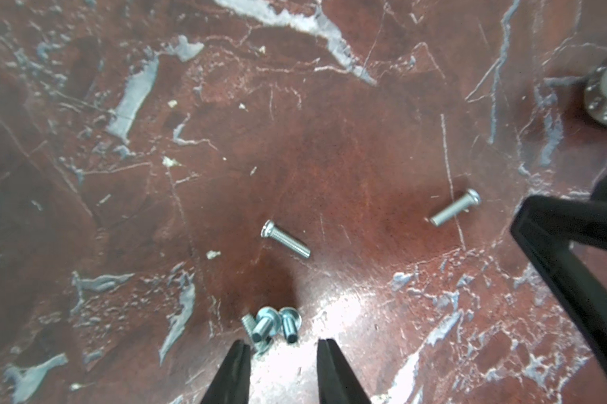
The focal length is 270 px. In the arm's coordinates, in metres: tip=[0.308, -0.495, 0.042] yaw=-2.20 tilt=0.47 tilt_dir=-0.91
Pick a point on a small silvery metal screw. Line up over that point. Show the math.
Small silvery metal screw: pixel (272, 231)
Where the gripper would land: (276, 322)
Error right in the picture ~ -0.002 m
Error up in the picture ~ 0.038 m
Picture right, in the arm's axes = (cos(yaw), sin(yaw)) = (cos(-2.20), sin(-2.20)) = (-0.589, -0.808)
Picture up, in the arm's axes = (-sin(yaw), cos(yaw)) = (0.808, -0.589)
Move = error right * picture right + error up * picture up = -0.002 * (-0.589, -0.808) + 0.038 * (0.808, -0.589) = (0.032, -0.021) m
New position = tip + move = (0.308, -0.495) + (0.032, -0.021) = (0.340, -0.516) m
Distance to move = sqrt(0.032**2 + (-0.021)**2) = 0.038 m
Lined up to begin with (within 0.02 m)? 0.038 >= 0.02, so no
